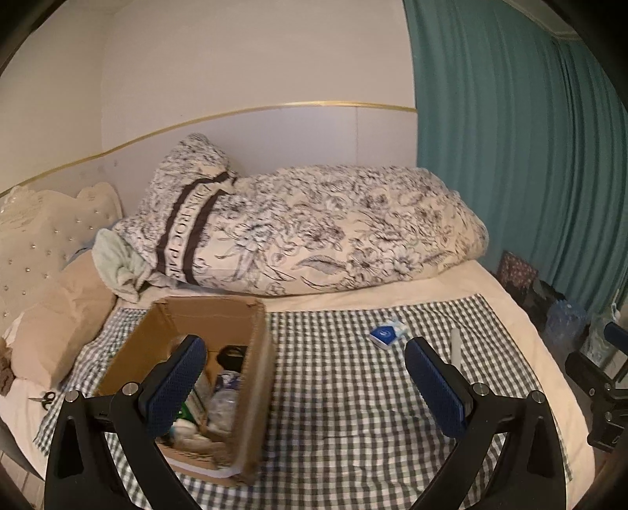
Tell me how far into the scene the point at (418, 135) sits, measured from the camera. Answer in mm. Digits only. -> 1074
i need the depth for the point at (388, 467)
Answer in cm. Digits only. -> 25.2
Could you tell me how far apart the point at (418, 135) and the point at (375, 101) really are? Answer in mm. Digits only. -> 304
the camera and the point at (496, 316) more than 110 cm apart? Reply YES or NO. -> NO
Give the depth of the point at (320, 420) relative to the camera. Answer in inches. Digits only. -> 13.4
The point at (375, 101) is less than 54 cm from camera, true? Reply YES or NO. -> NO
